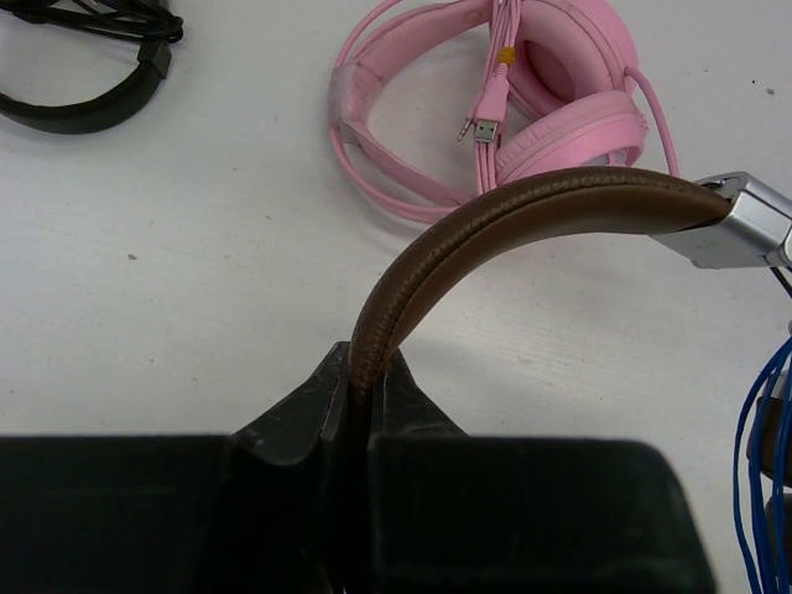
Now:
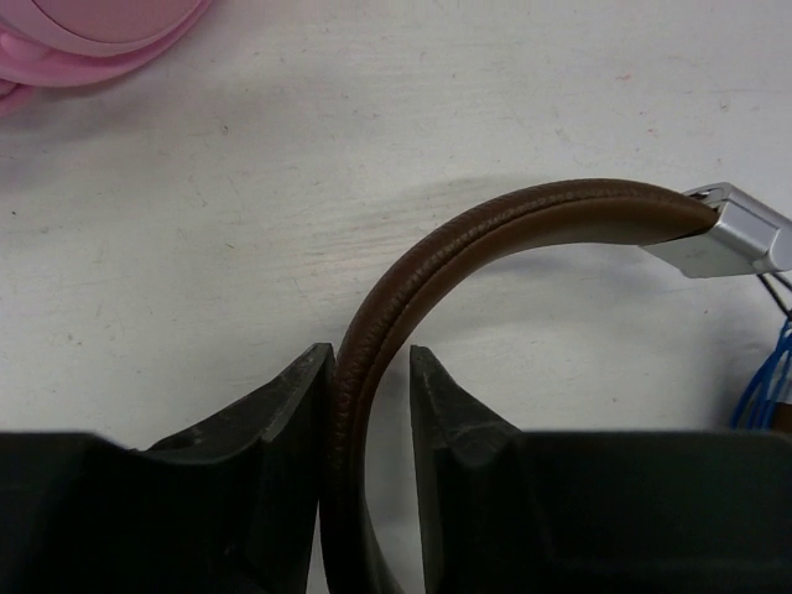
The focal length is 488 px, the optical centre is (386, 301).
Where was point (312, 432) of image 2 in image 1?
on the gripper
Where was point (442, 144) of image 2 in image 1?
[641, 296]
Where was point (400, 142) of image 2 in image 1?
[623, 289]
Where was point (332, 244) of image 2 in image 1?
[580, 319]
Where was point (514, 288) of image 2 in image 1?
[652, 370]
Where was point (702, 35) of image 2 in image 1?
[779, 292]
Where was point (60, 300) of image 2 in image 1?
[465, 298]
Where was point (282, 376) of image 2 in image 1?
on the gripper
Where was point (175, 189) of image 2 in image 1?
[525, 273]
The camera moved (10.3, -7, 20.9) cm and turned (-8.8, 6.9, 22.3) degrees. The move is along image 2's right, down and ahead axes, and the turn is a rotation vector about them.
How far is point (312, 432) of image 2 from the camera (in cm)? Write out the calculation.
Match in image 1: it moves with the camera, so can't triangulate
Depth by eye ≈ 10.8 cm
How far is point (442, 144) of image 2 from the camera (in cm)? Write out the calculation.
Match in image 1: (641, 296)
Lens distortion: small
Corrected for the turn = (641, 296) rotated by (8.8, -6.9, -22.3) degrees = (543, 141)
Shift in x = 543 - 442 = 101 px
Pixels from centre = 543 - 386 = 157 px
Depth = (focal length * move right - pixels from centre * move ahead) / shift = (488 * 10.3 - 157 * 20.9) / 101 = (5026.4 - 3281.3) / 101 = 1745.1 / 101 = 17.3 cm
